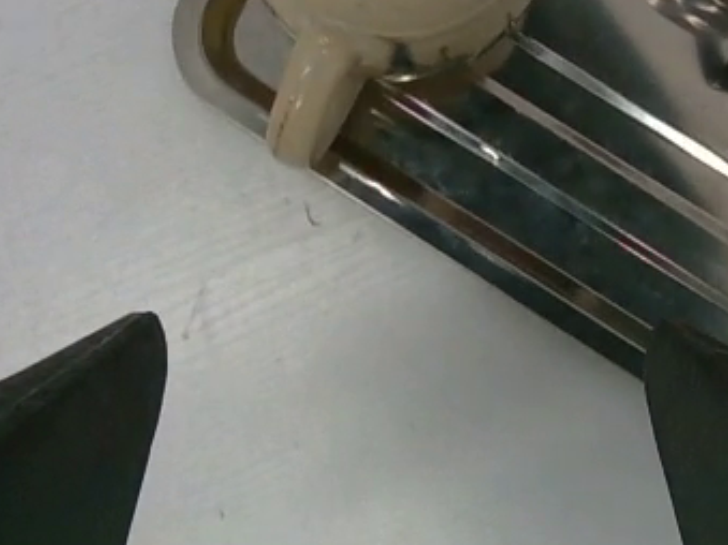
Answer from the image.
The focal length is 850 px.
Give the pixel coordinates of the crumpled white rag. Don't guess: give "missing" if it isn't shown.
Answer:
missing
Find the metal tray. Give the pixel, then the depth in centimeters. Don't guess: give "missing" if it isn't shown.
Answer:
column 641, row 297, 31.8 cm
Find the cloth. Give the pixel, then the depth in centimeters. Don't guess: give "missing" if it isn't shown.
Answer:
missing
